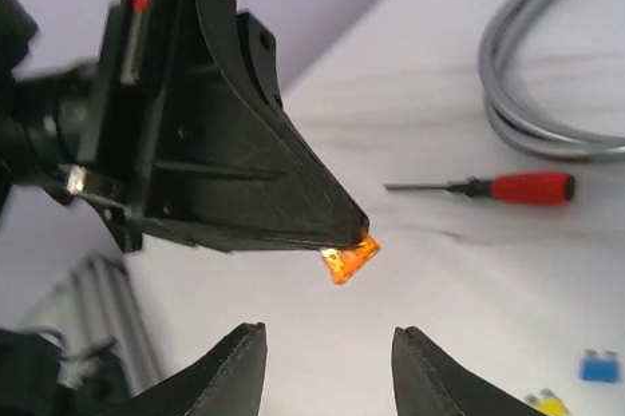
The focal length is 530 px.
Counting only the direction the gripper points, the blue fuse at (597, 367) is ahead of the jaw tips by 68 millimeters.
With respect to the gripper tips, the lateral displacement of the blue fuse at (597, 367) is 153 millimeters right.
